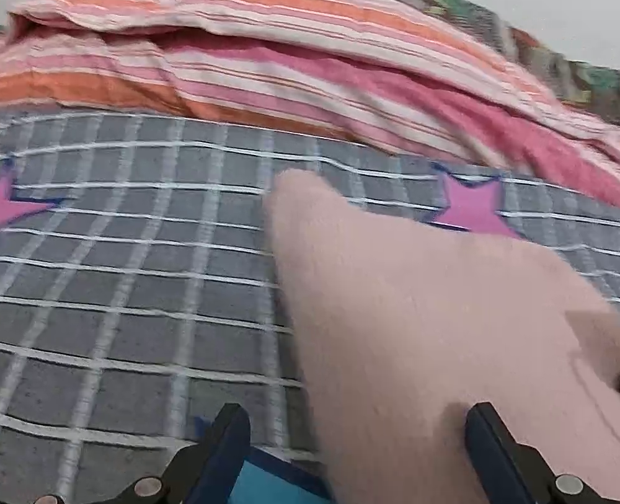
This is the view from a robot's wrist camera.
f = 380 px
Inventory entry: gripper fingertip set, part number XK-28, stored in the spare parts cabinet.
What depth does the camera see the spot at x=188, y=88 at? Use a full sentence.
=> The range from the camera to the spot at x=188, y=88 is 34.7 centimetres.
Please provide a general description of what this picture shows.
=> The picture shows a plain pale pink cloth-like item in front of dark gripper tips, on a grey grid-patterned cover decorated with stars, with a pink, orange and white striped textile behind it.
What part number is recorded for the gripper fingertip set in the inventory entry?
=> The recorded part number is XK-28.
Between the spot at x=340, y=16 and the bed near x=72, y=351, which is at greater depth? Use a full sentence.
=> Between the spot at x=340, y=16 and the bed near x=72, y=351, the object deeper in the scene is the spot at x=340, y=16.
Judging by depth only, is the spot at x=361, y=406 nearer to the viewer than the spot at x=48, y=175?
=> yes
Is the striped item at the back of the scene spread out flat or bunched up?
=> The striped item is bunched up.
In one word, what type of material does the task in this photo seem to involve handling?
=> Fabric
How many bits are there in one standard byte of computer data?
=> A standard byte contains eight bits.
